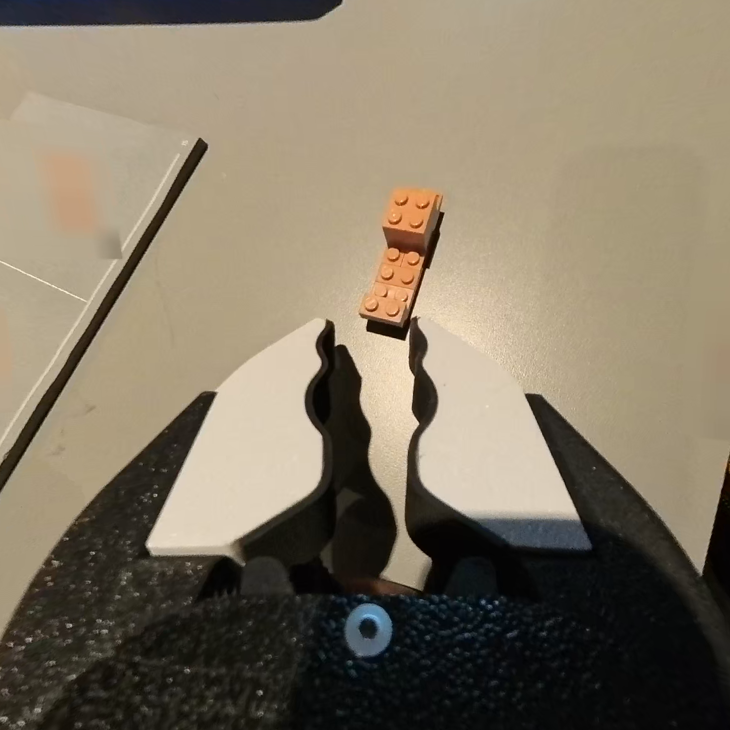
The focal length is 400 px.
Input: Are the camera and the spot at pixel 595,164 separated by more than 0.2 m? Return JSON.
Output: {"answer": false}
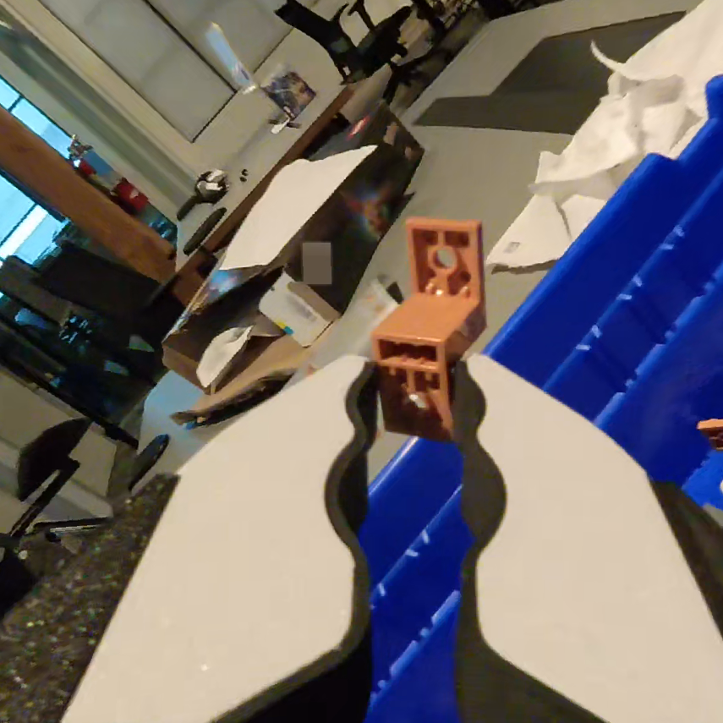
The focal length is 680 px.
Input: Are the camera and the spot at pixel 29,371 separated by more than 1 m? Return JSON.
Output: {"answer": true}
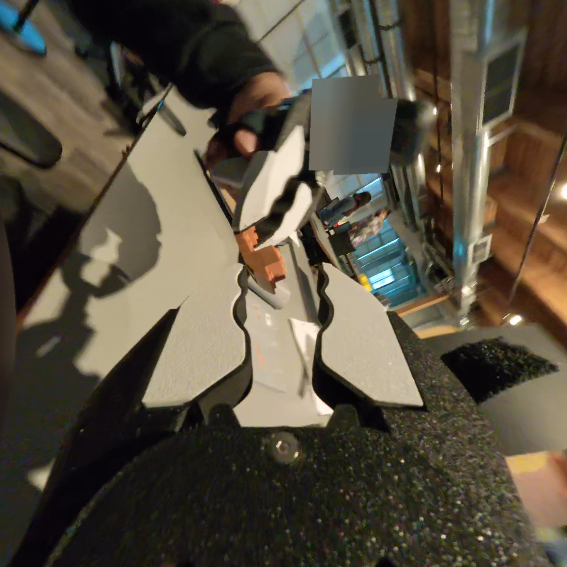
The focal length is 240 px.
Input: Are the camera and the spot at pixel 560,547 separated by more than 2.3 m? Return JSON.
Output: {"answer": true}
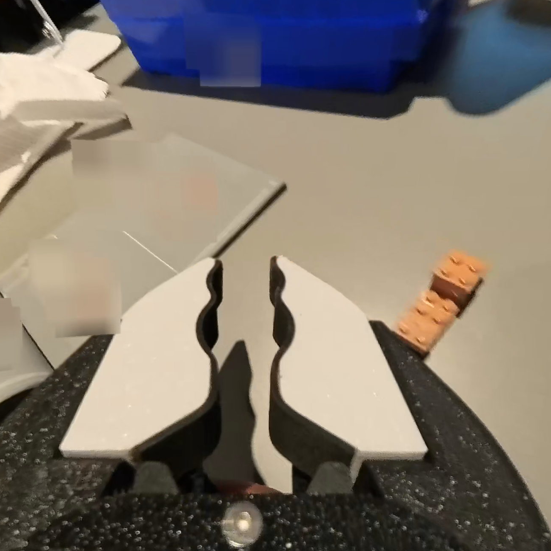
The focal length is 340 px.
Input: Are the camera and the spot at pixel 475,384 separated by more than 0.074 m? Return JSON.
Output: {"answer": true}
